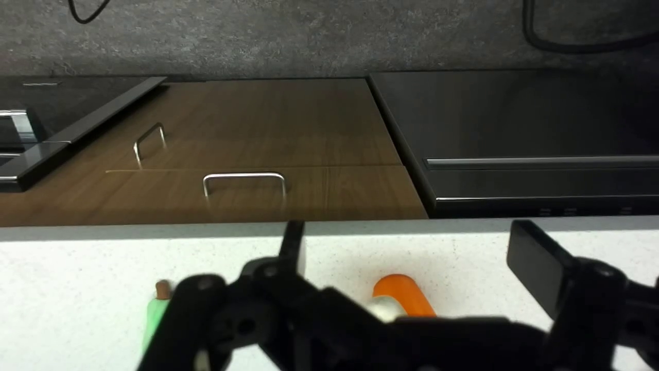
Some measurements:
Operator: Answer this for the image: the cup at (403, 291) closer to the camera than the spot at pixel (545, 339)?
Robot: no
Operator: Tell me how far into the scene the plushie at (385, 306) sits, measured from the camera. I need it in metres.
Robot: 0.309 metres
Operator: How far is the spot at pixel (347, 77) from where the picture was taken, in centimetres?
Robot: 114.5 centimetres
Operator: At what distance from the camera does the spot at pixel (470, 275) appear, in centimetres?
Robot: 42.1 centimetres
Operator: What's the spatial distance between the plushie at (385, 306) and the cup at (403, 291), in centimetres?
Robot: 8.6 centimetres
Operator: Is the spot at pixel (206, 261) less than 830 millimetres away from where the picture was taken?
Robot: yes
